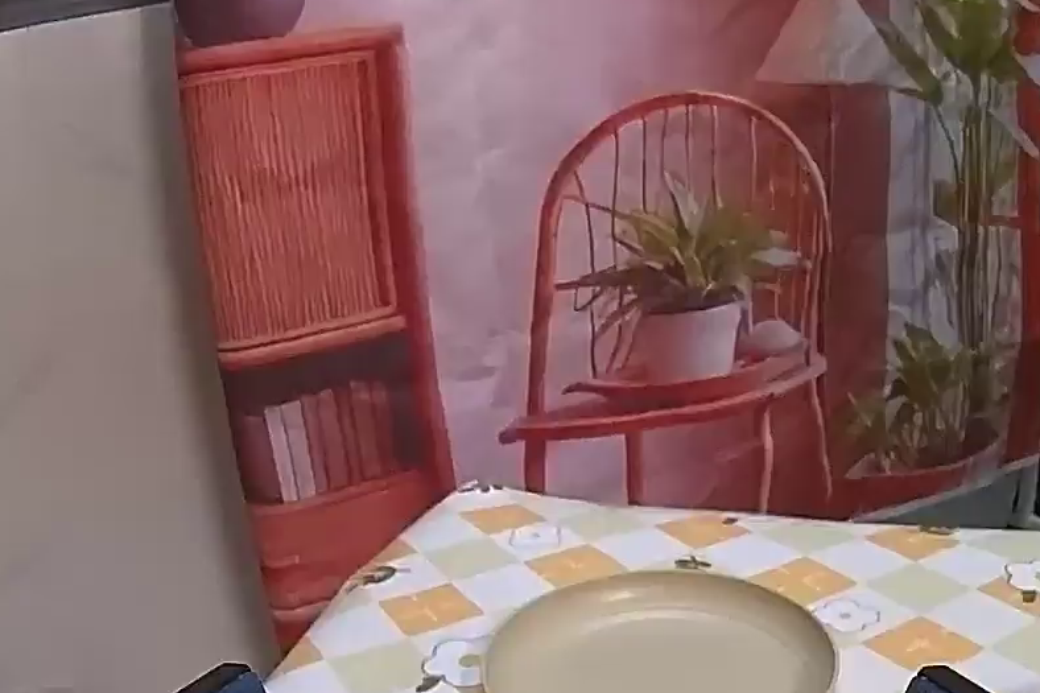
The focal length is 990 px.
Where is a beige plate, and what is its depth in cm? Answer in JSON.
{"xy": [669, 672], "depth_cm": 55.9}
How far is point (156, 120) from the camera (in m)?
1.050
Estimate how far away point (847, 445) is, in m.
1.327
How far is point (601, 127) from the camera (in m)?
1.018
